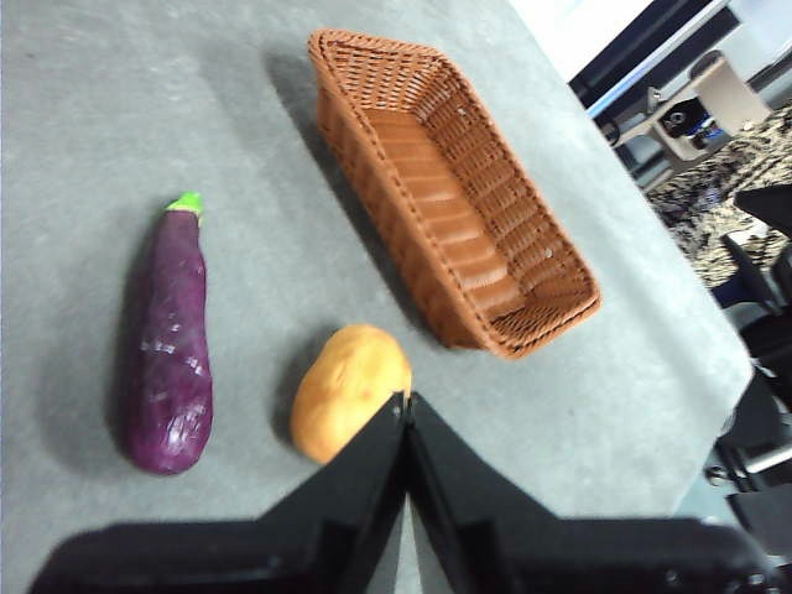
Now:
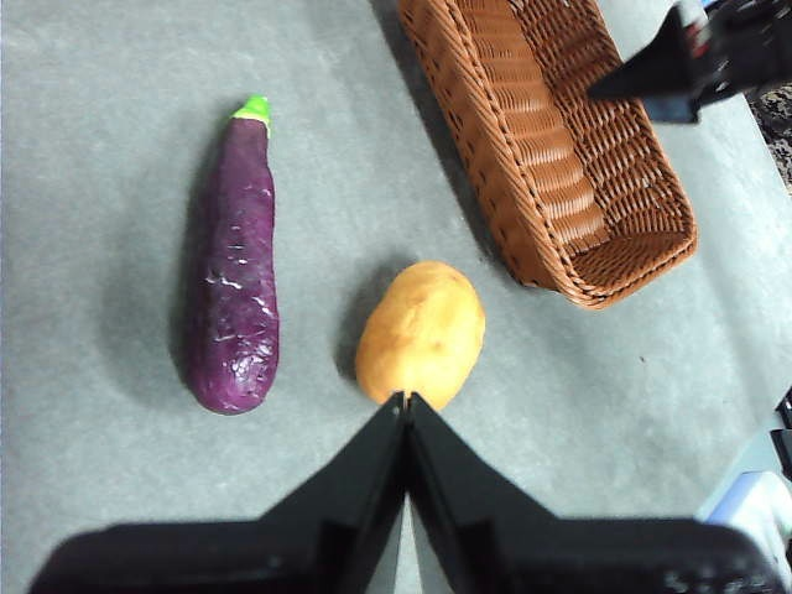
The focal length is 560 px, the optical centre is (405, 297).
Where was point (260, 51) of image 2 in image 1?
[192, 157]
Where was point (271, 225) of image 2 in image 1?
[203, 297]
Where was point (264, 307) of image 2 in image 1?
[197, 368]
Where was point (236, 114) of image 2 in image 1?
[170, 207]
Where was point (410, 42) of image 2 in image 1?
[328, 148]
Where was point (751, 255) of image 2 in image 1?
[662, 317]
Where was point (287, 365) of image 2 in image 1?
[223, 431]
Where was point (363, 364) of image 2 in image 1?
[297, 422]
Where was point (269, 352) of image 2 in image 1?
[202, 411]
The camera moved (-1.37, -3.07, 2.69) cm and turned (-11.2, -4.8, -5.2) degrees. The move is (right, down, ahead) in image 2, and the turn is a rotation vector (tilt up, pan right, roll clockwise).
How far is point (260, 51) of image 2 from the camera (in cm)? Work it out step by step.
In image 1: (192, 157)
Lens distortion: small
With the camera's turn undone = (192, 157) rotated by (11.2, 4.8, 5.2) degrees = (250, 21)
Shift in y = 21 - 51 = -30 px
Pixels from centre = 21 - 297 = -276 px
Depth = (focal length · move down - pixels from centre · move ahead) / shift = (560 · (-3.07) - (-276) · 2.69) / (-30) = (-1719.2 - (-742.44)) / (-30) = -976.76 / (-30) = 32.6 cm
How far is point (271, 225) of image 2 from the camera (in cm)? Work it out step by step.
In image 1: (203, 297)
Lens distortion: small
With the camera's turn undone = (203, 297) rotated by (11.2, 4.8, 5.2) degrees = (257, 171)
Shift in y = 171 - 225 = -54 px
Pixels from centre = 171 - 297 = -126 px
Depth = (focal length · move down - pixels from centre · move ahead) / shift = (560 · (-3.07) - (-126) · 2.69) / (-54) = (-1719.2 - (-338.94)) / (-54) = -1380.26 / (-54) = 25.6 cm
